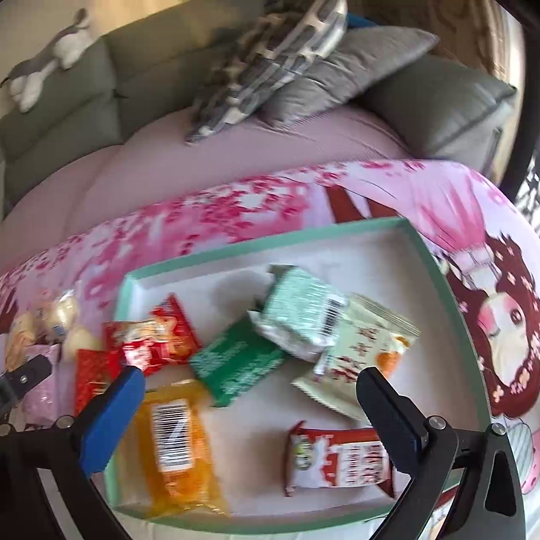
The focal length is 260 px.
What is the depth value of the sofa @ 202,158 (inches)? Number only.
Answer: 15.6
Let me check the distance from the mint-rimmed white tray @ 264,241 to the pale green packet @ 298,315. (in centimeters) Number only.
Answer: 9.6
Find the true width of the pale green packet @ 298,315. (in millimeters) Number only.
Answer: 55
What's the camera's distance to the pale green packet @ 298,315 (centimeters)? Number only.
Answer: 16.4
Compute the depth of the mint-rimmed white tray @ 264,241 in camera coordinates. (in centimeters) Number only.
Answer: 23.4
